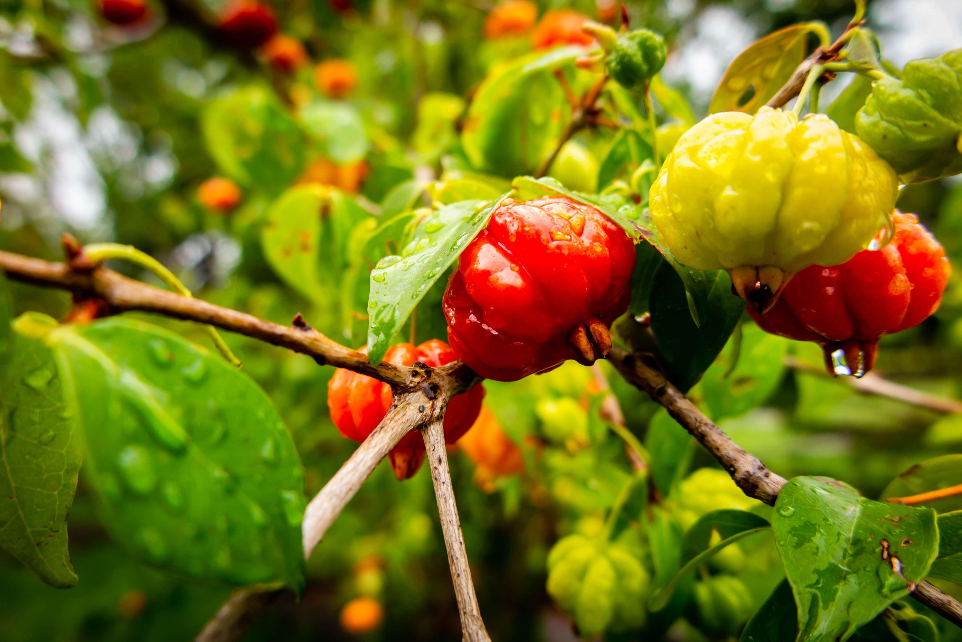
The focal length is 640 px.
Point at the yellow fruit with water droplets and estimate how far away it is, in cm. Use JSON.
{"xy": [770, 197], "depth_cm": 6.3}
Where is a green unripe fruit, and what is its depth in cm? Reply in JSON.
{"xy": [597, 584], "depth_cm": 11.8}
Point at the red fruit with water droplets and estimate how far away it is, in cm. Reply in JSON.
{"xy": [864, 296], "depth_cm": 7.4}
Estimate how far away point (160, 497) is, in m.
0.056
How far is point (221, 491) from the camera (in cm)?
5.9
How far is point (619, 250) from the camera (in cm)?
7.5
